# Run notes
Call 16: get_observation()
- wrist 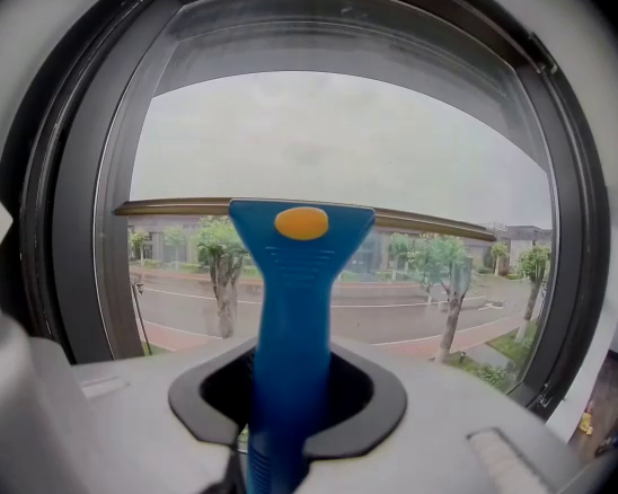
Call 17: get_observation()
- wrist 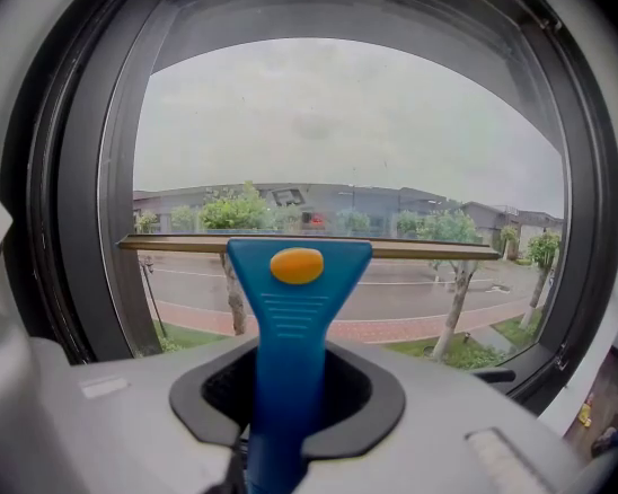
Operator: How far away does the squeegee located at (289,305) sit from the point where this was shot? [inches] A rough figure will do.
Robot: Around 3 inches
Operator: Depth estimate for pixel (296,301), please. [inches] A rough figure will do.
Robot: Around 3 inches
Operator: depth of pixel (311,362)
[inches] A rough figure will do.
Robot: Around 3 inches
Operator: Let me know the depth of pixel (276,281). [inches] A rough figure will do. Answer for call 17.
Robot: Around 3 inches
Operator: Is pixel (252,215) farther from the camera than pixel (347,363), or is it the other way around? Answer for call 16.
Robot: Pixel (252,215)
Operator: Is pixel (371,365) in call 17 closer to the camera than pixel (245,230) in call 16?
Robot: Yes
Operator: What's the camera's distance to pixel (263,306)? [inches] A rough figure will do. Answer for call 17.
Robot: Around 3 inches
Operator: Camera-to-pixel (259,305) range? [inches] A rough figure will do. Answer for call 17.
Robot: Around 3 inches
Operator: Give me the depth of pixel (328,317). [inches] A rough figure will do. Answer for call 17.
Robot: Around 3 inches
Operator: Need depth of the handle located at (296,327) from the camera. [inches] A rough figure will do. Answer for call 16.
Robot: Around 3 inches
